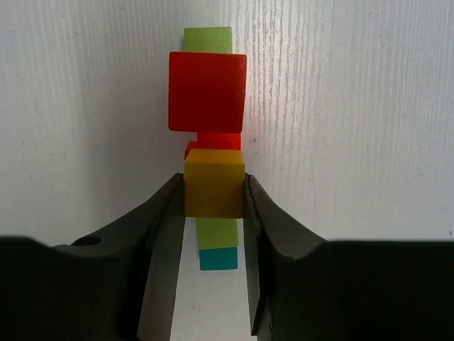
Operator: A curtain is raised over the photo from its bottom edge. Which of the yellow cube at (215,172) or the green bar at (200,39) gets covered first?
Robot: the yellow cube
Operator: If the yellow cube at (215,172) were picked up and set down right beside the teal block at (215,258), would it have moved mostly toward the camera or away from the camera?
Robot: away from the camera
